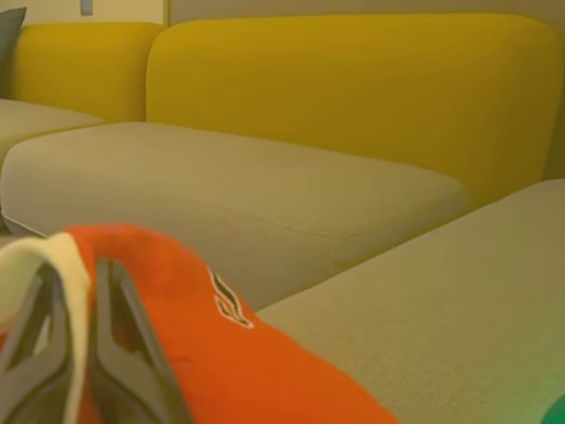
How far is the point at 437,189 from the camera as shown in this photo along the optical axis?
1299mm

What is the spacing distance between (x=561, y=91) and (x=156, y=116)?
1155 millimetres

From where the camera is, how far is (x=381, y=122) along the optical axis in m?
1.583

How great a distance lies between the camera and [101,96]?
2.188 m

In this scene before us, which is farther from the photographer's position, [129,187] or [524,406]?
[129,187]

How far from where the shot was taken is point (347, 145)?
1646mm

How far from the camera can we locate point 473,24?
4.855 ft

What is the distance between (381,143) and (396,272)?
0.810 m

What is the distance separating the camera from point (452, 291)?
0.780 metres

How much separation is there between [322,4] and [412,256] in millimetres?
1245

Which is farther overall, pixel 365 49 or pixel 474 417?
pixel 365 49

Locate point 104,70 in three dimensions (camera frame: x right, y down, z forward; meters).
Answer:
(-0.658, -0.539, 2.158)

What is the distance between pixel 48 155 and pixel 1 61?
1.194 metres

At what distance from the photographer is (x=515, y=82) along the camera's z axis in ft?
4.705

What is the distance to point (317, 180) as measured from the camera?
4.210 feet

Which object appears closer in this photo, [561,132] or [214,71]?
[561,132]

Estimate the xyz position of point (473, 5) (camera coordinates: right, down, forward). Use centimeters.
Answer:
(45.7, -51.8, 167.4)
